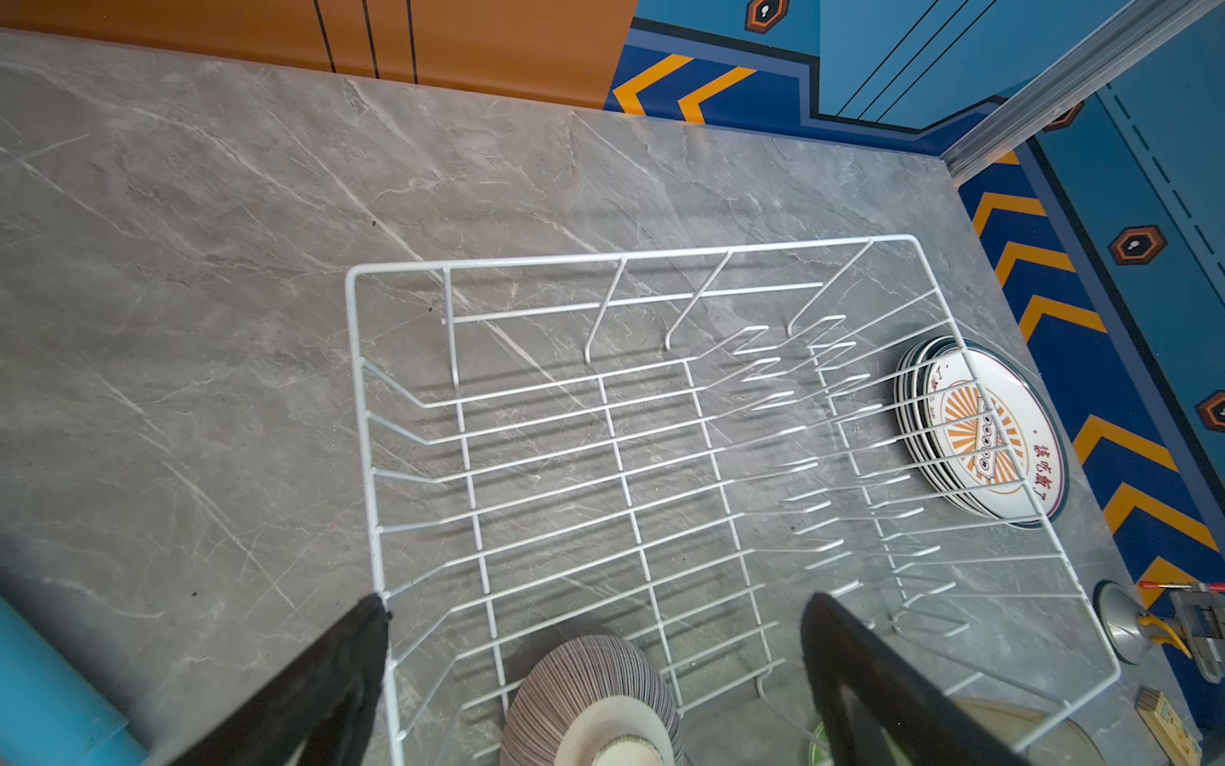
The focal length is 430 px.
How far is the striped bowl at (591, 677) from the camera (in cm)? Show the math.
Real size ≈ 9.7 cm
Edge pixels: (513, 699), (674, 699)
Apparent size = 674 − 513 = 161 px
Depth = focal length × real size ÷ apparent size = 430 × 9.7 ÷ 161 = 25.9 cm
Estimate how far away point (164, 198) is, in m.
0.316
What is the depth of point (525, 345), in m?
0.363
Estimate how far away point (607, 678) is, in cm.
25.2
